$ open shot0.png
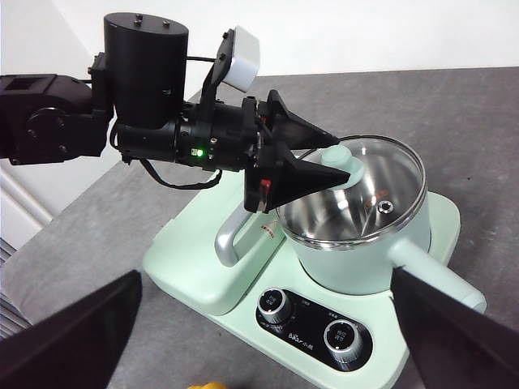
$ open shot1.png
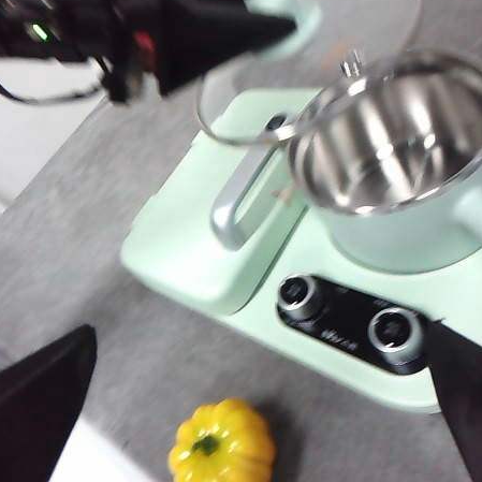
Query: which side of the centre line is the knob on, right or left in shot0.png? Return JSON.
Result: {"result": "right"}
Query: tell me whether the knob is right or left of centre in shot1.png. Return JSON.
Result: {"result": "right"}
